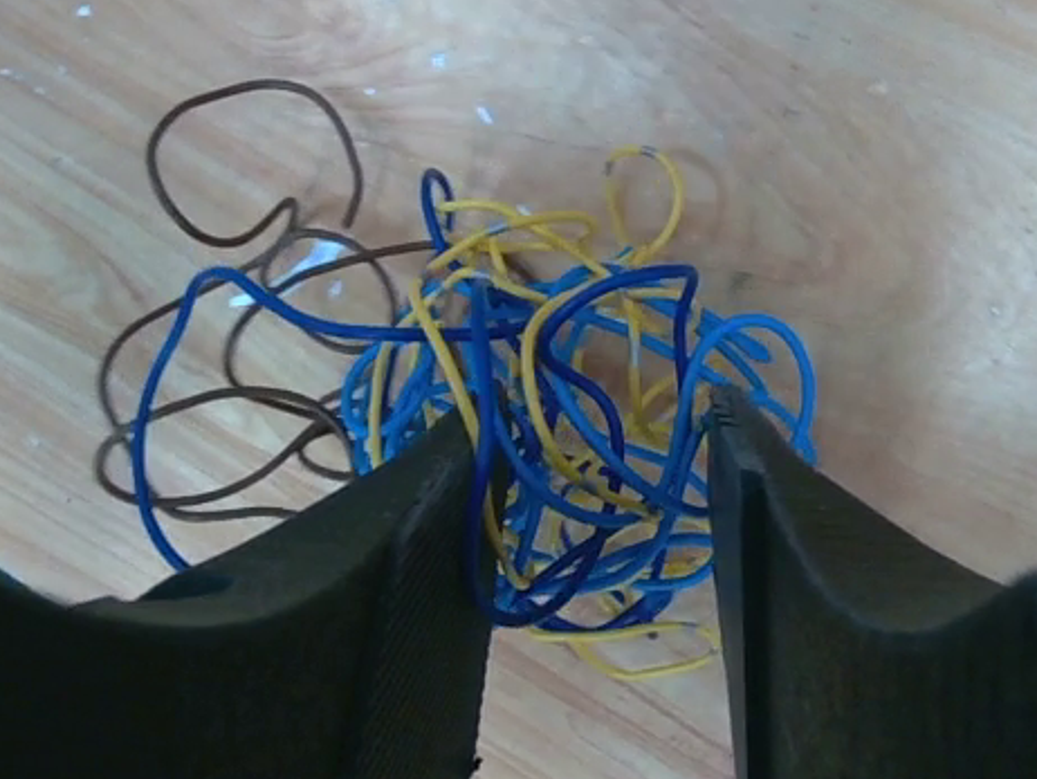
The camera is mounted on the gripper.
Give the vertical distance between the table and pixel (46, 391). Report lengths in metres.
It's 0.000 m up.
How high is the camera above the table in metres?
The camera is at 0.177 m.
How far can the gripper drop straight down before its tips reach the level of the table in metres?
The drop is 0.039 m.
